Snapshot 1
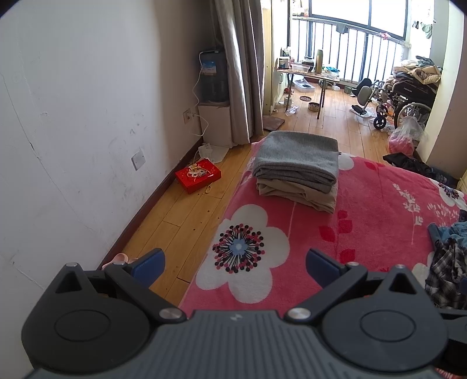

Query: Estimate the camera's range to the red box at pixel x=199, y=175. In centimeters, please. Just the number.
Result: 133.3
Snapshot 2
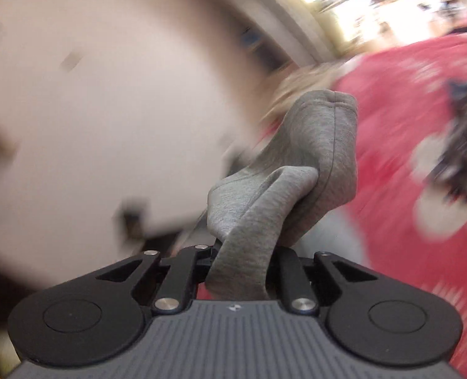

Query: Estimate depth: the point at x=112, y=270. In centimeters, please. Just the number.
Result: 7.4
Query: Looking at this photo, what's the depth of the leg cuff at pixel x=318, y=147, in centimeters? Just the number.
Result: 9.6
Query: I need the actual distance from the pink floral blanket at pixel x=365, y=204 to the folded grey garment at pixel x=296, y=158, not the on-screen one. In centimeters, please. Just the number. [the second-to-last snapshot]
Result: 25.5
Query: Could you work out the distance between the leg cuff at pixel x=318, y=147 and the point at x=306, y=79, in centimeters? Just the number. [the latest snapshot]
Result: 69.4
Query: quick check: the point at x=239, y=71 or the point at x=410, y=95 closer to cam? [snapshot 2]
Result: point at x=410, y=95
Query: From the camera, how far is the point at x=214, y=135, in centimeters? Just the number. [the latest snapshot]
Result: 133.1
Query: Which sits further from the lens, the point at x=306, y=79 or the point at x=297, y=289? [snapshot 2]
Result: point at x=306, y=79
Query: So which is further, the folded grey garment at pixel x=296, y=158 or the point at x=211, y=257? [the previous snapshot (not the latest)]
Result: folded grey garment at pixel x=296, y=158
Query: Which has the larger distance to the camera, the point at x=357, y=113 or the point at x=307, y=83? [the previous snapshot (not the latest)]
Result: point at x=307, y=83
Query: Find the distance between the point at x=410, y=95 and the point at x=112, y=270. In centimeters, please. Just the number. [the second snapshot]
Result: 58.4
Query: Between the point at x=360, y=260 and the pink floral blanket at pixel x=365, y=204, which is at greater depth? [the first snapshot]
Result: pink floral blanket at pixel x=365, y=204
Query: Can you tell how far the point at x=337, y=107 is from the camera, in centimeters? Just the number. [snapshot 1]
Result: 214.6
